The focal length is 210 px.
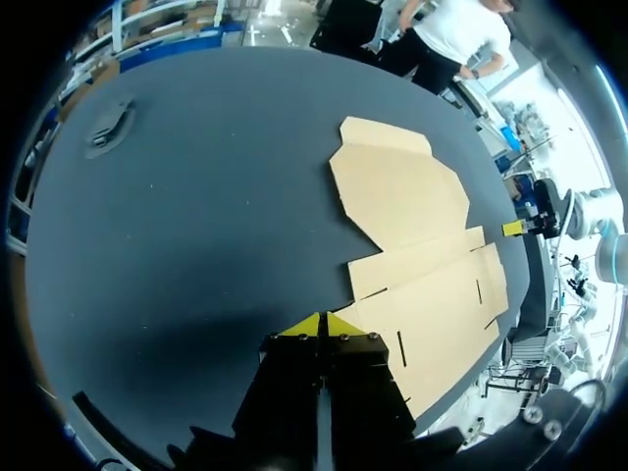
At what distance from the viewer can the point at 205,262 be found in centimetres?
14.9

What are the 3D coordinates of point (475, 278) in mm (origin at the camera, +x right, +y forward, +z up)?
(253, 271, -59)

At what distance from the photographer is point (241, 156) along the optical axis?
18.5cm

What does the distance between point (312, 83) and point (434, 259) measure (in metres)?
0.317

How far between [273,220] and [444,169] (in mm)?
317

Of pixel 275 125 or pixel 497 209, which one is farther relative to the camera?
pixel 497 209

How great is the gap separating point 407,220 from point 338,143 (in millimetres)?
127

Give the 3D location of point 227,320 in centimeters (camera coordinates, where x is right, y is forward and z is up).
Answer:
(-7.6, 14.3, -6.2)

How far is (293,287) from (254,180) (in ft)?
0.349

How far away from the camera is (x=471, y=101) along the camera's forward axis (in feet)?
2.717

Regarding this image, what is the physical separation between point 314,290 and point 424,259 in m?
0.145

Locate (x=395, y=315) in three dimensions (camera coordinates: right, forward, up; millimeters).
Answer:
(76, 198, -76)

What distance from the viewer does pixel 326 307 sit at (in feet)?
0.575

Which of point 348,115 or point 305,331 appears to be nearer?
point 305,331

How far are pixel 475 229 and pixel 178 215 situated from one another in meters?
0.436

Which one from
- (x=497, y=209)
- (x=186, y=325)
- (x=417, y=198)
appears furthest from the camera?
(x=497, y=209)

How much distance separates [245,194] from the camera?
0.176 m

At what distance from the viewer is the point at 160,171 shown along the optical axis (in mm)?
149

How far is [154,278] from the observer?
128 millimetres

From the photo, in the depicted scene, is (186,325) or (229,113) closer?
(186,325)

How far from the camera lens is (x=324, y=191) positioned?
0.206 meters

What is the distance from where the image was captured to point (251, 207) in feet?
0.575

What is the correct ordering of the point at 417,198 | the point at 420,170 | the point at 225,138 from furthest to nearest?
the point at 420,170 → the point at 417,198 → the point at 225,138
